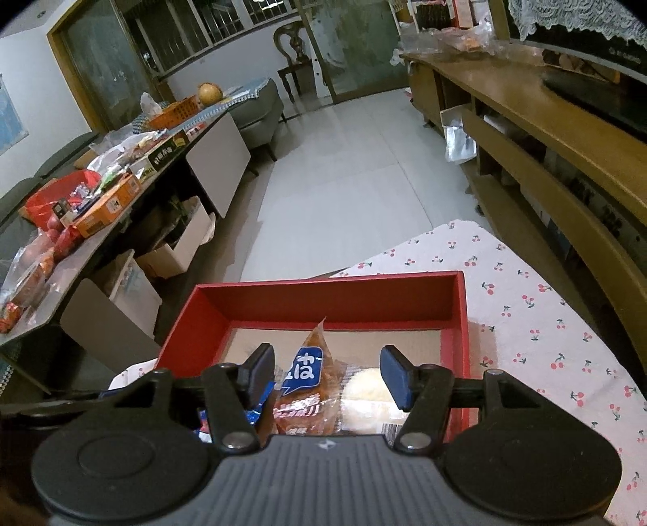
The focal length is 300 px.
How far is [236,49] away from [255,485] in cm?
370.3

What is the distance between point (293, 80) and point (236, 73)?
0.70 metres

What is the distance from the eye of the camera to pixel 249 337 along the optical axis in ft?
1.12

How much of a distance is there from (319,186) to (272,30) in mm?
2687

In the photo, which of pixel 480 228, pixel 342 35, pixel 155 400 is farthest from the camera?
pixel 342 35

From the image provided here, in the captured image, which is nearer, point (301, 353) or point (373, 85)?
point (301, 353)

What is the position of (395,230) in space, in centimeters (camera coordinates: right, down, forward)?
(19.8, -14.9, 82.5)

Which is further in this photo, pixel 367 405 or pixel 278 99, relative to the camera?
pixel 278 99

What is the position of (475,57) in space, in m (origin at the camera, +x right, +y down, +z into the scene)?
(0.441, -0.663, 0.616)

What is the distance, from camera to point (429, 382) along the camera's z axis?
85 mm

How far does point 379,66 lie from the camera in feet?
6.20

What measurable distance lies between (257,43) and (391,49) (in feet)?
5.34

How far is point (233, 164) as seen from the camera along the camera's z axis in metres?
1.16

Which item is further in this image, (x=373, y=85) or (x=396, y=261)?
(x=373, y=85)

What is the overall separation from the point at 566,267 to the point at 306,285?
1.519 ft

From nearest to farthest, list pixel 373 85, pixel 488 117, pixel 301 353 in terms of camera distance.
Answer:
1. pixel 301 353
2. pixel 488 117
3. pixel 373 85

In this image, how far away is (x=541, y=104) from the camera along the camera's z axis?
0.31m

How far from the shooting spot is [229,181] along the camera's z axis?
109.7 cm

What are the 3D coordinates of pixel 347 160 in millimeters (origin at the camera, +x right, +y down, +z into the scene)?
(94, -527, 1227)

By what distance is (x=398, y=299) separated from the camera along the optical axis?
10.41 inches

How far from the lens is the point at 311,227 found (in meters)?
0.96

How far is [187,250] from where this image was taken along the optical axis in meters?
0.79

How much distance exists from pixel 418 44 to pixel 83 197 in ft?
4.12
